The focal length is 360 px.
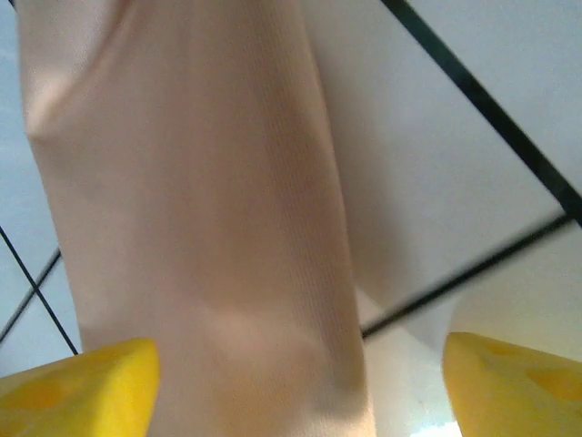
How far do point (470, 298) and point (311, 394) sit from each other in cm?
5.5

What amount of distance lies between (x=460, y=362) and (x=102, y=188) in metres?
0.139

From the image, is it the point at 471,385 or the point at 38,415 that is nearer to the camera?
the point at 38,415

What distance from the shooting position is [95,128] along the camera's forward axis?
140mm

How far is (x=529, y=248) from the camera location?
0.083m

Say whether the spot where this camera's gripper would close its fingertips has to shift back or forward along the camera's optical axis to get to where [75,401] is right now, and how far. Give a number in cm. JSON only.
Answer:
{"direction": "back", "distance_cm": 3.1}

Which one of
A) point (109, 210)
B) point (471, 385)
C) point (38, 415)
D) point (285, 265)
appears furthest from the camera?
point (109, 210)

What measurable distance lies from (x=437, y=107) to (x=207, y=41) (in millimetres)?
67

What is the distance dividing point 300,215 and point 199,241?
4.2 centimetres

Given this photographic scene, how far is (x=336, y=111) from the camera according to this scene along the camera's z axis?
97 mm

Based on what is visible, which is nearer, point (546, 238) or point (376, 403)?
point (546, 238)

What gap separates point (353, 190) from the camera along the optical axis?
3.92 inches

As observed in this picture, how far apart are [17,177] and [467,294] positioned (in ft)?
0.652

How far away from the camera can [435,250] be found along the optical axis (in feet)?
0.305

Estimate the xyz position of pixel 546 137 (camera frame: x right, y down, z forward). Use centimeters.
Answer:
(5.6, -1.9, 7.8)

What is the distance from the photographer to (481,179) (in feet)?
0.279

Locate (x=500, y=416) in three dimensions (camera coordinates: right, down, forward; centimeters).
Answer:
(4.0, 3.7, 6.9)

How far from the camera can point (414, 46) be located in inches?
3.39

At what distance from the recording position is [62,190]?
153 millimetres

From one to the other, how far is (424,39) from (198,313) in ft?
0.366

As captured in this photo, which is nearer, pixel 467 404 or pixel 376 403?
pixel 467 404

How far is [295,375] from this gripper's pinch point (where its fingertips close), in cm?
2.4

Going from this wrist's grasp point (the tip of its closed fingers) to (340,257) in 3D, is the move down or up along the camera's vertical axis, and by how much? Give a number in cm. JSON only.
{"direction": "up", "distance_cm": 2.5}

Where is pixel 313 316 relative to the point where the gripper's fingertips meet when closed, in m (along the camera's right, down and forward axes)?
(0.004, -0.007, 0.011)

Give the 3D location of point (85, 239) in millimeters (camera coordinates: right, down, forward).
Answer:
(-88, 8, 154)

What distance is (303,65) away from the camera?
0.095m

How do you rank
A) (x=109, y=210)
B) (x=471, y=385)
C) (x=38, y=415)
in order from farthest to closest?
1. (x=109, y=210)
2. (x=471, y=385)
3. (x=38, y=415)
